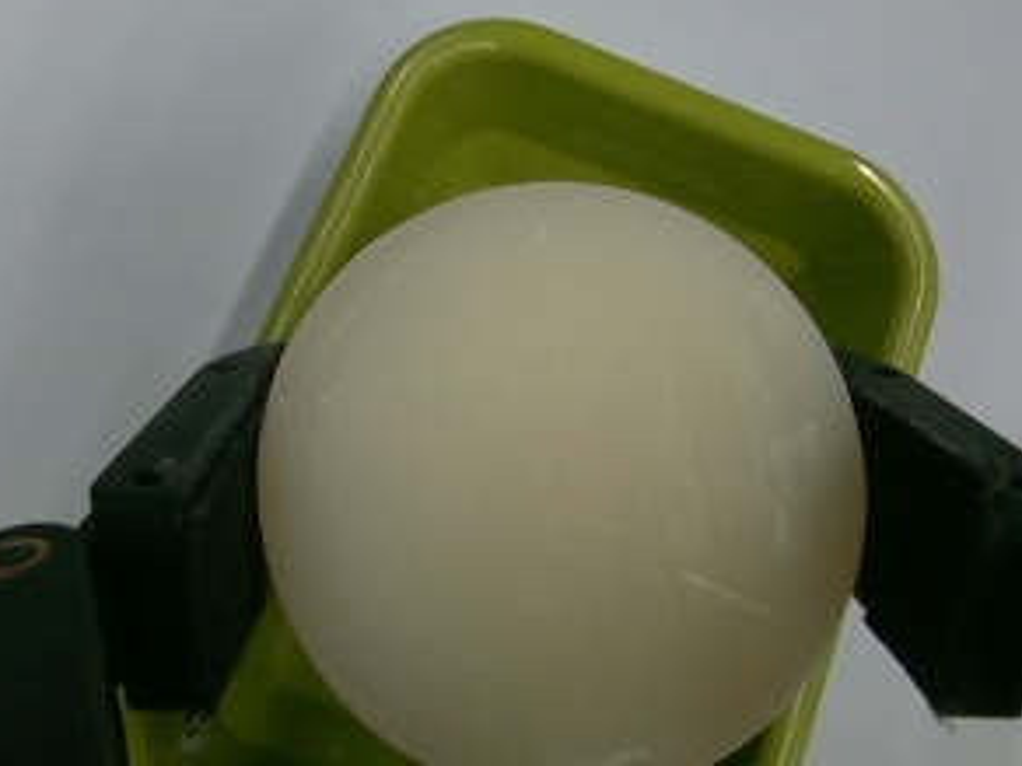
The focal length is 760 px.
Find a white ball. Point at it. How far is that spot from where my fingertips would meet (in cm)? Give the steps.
Where the fingertips would meet: at (541, 397), depth ≈ 11.4 cm
White ball: at (561, 452), depth ≈ 7.2 cm
Forward = object depth - fingertip depth = 7.2 - 11.4 = -4.2 cm
Right of the fingertips ≈ -0.1 cm
Down from the fingertips ≈ 0.3 cm
Straight-line distance = sqrt(forward^2 + right^2 + down^2) = sqrt((-4.2)^2 + (-0.1)^2 + 0.3^2) = 4.2 cm
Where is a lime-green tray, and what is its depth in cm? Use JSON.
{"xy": [505, 106], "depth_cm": 12.9}
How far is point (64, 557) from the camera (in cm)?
6.4
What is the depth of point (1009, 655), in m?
0.069
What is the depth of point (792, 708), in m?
0.102
